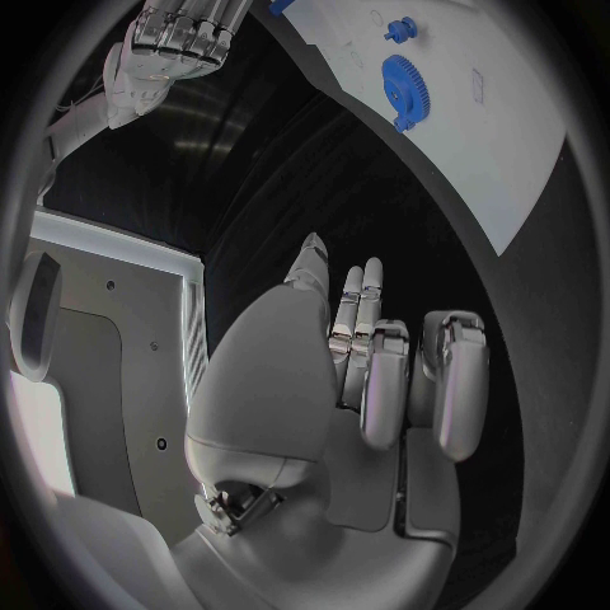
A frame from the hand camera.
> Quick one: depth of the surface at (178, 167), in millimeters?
999mm.
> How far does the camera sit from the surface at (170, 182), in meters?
1.066m.
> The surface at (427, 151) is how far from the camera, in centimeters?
14.0cm.
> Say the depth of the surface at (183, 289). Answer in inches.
55.0in.
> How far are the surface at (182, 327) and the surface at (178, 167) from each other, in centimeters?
110.9cm.
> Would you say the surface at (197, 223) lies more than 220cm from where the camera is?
No.
